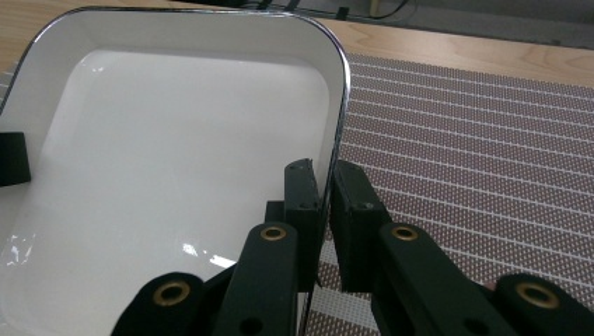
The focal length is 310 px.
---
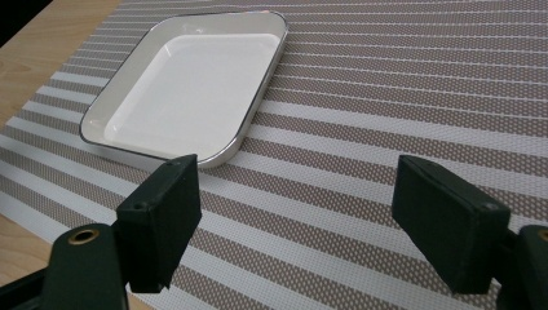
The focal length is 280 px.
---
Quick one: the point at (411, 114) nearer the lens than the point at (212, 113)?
Yep
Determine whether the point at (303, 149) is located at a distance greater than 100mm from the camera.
Yep
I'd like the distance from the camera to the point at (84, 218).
Along the camera's viewing axis, the point at (84, 218) is 201mm out.
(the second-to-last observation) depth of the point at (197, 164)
The camera sees the point at (197, 164) at a depth of 138mm.
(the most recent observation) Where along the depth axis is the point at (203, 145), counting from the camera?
Relative to the camera, the point at (203, 145) sits at a depth of 205mm.
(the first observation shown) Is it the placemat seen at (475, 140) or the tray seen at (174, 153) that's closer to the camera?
Of the placemat seen at (475, 140) and the tray seen at (174, 153), the one in front from the camera's view is the tray.
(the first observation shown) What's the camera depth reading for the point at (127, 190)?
The point at (127, 190) is at a depth of 137mm.
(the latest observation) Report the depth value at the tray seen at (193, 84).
Looking through the camera, the tray seen at (193, 84) is about 244mm away.
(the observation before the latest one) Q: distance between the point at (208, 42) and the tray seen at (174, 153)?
A straight line from the point at (208, 42) to the tray seen at (174, 153) would be 57mm long.
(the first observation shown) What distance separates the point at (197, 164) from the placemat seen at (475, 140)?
Taking depth into account, the point at (197, 164) and the placemat seen at (475, 140) are 160mm apart.
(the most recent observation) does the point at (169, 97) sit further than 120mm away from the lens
Yep
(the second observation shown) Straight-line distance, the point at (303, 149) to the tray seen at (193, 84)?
From the point at (303, 149) to the tray seen at (193, 84) it is 124mm.
